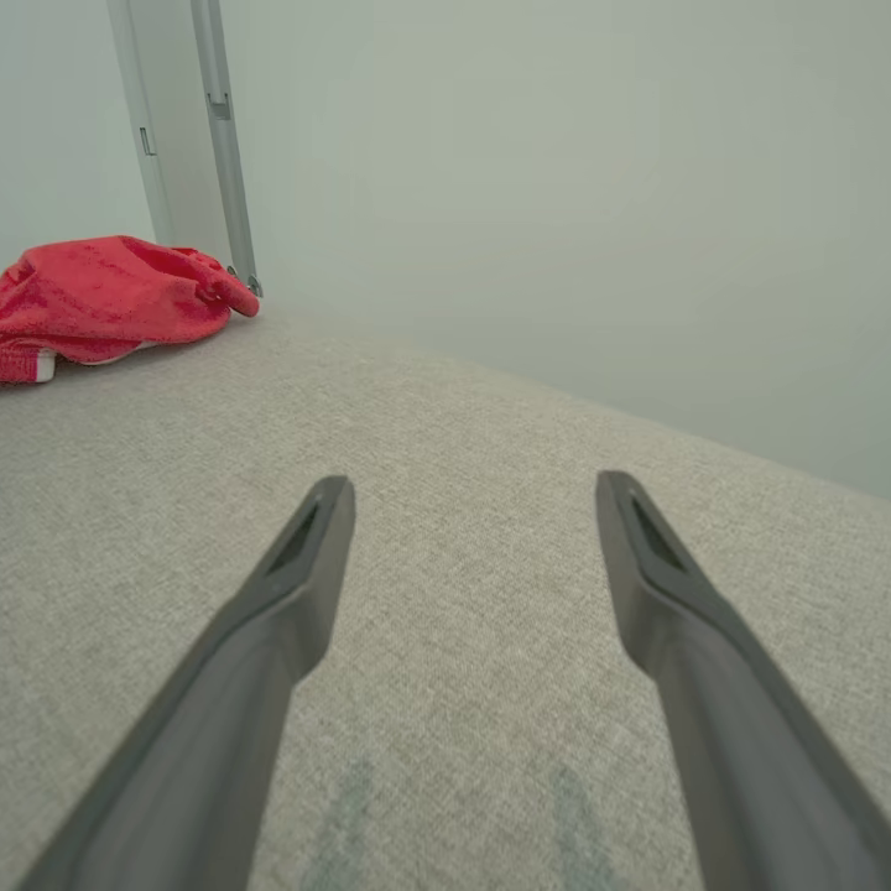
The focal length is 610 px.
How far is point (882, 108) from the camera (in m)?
0.424
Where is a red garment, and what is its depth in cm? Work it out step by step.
Location: (98, 298)
Edges: (51, 244), (83, 363)
Apparent size = sqrt((83 - 51)^2 + (363 - 244)^2) = 123 px
Real size ≈ 6.6 cm
Depth = focal length * real size / apparent size = 610 * 6.6 / 123 = 32.7 cm
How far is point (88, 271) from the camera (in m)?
0.337
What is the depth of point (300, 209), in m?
0.885
